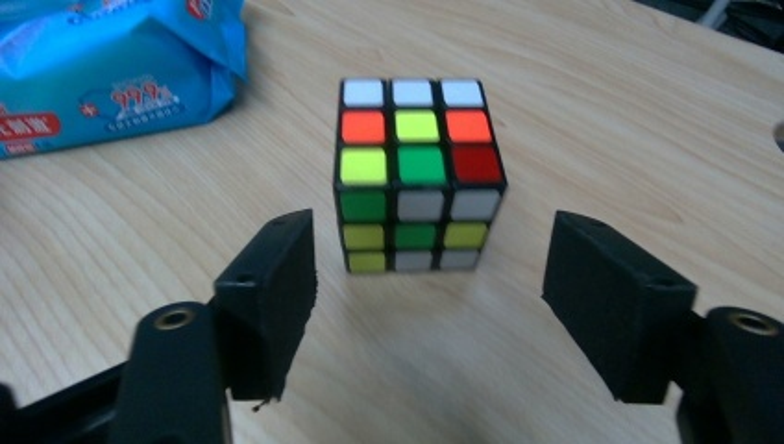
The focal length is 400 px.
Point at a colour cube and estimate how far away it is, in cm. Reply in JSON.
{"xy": [420, 176], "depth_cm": 12.7}
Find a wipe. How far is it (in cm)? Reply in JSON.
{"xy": [121, 69], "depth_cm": 18.4}
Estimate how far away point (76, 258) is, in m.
0.172
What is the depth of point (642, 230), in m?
0.185
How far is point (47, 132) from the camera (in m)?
0.196
